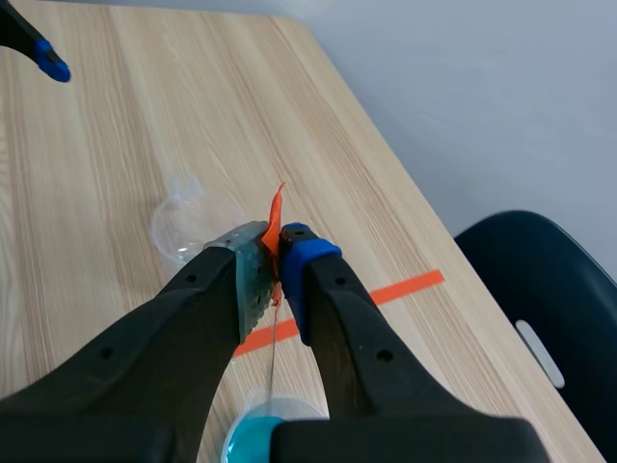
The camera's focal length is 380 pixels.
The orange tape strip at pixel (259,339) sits 0.42 m from the camera.
